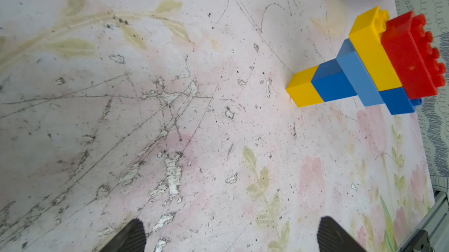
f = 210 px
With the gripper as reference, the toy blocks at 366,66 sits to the right.
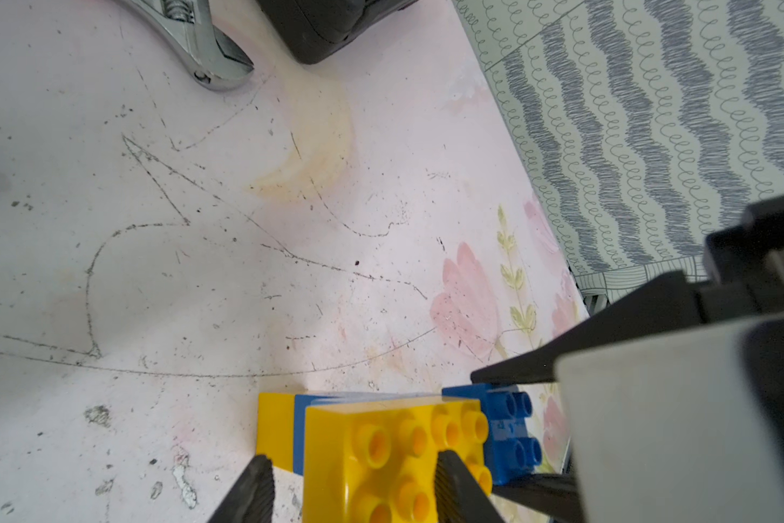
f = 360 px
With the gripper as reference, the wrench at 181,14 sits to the left.
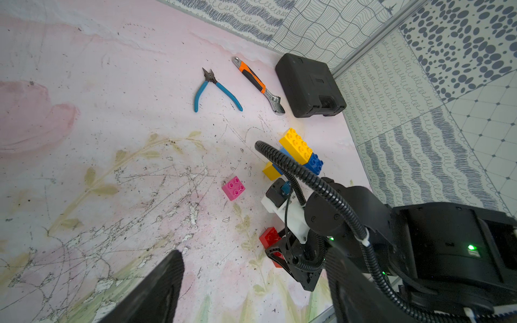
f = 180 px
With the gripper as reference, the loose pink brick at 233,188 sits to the left.
